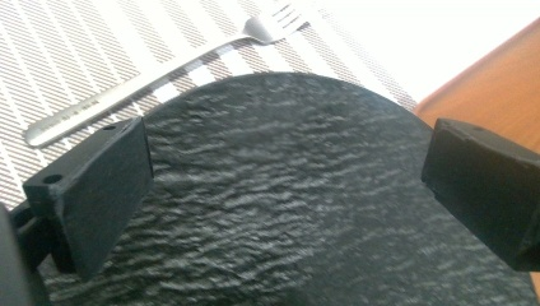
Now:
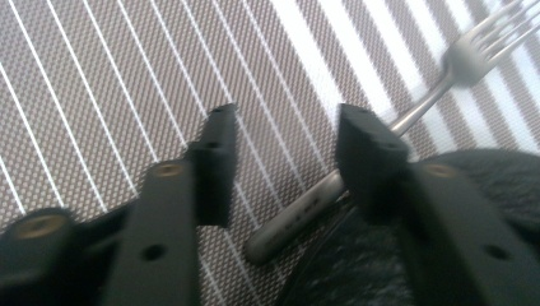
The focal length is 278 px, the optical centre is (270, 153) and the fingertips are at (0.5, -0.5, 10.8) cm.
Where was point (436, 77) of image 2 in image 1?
[234, 31]
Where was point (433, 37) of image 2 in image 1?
[235, 11]
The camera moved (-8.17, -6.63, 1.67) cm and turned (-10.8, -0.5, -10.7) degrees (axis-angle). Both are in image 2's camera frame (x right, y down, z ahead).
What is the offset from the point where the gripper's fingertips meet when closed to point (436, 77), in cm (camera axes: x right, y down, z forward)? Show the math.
Match in image 1: (234, 31)
Lens distortion: small
Without the rotation = (234, 31) rotated by (10.8, 0.5, 10.7) degrees = (264, -43)
Shift in x = 264 - 436 = -172 px
Pixels from centre = 264 - 270 = -6 px
Depth = (focal length * move right - pixels from centre * move ahead) / shift = (278 * (-8.17) - (-6) * 1.67) / (-172) = (-2271.26 - (-10.02)) / (-172) = -2261.24 / (-172) = 13.1 cm
Right of the camera = (x - centre x) * depth / focal length = (436 - 270) * 13.1 / 278 = 7.8 cm
Down from the camera = (y - centre y) * depth / focal length = (77 - 153) * 13.1 / 278 = -3.6 cm
Offset = (right, down, depth) - fingertips = (7.8, -3.6, 13.1) - (0.5, -0.5, 10.8) = (7.3, -3.1, 2.3) cm
Between the fingers? no
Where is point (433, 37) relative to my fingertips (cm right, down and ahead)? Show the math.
Match in image 1: (235, 11)
Lens distortion: small
Without the rotation = (235, 11) rotated by (10.8, 0.5, 10.7) degrees = (269, -67)
Shift in x = 269 - 433 = -164 px
Pixels from centre = 269 - 270 = -1 px
Depth = (focal length * move right - pixels from centre * move ahead) / shift = (278 * (-8.17) - (-1) * 1.67) / (-164) = (-2271.26 - (-1.67)) / (-164) = -2269.59 / (-164) = 13.8 cm
Right of the camera = (x - centre x) * depth / focal length = (433 - 270) * 13.8 / 278 = 8.1 cm
Down from the camera = (y - centre y) * depth / focal length = (37 - 153) * 13.8 / 278 = -5.8 cm
Offset = (right, down, depth) - fingertips = (8.1, -5.8, 13.8) - (0.5, -0.5, 10.8) = (7.6, -5.3, 3.0) cm
Between the fingers? no
